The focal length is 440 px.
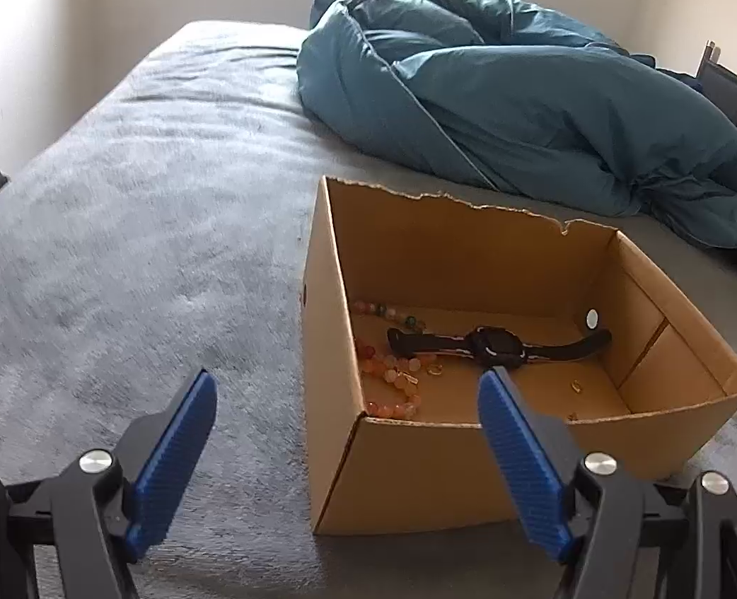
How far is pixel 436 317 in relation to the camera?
383 mm

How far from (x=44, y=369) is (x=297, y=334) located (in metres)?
0.191

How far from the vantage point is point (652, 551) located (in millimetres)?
220

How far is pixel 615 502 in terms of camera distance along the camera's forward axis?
0.066 metres

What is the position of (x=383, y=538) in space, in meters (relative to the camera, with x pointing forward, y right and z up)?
(0.214, 0.010, -0.132)

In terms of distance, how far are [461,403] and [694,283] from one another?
1.863 feet

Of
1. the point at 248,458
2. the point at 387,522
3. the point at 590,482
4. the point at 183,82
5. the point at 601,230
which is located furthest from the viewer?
the point at 183,82

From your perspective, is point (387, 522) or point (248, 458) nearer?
point (387, 522)

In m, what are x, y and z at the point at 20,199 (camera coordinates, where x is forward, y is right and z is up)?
(0.368, -0.395, 0.107)

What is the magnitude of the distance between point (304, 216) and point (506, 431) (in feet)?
1.279

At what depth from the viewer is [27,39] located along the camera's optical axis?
3.264 ft

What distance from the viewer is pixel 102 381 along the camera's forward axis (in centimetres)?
24.4

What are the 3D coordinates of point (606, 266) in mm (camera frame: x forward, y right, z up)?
(387, 238, 29)

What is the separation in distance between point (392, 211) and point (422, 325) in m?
0.099

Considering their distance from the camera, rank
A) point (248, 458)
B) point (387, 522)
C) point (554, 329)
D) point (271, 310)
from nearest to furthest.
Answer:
1. point (387, 522)
2. point (248, 458)
3. point (271, 310)
4. point (554, 329)

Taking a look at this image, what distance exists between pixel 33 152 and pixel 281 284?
5.276ft

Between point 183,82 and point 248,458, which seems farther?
point 183,82

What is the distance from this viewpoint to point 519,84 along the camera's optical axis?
1.873ft

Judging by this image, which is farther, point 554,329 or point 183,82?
point 183,82

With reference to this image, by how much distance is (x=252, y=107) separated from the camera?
2.230 ft

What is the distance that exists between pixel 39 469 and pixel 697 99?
103.6 cm

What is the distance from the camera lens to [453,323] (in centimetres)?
38.4

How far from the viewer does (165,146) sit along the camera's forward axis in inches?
20.07
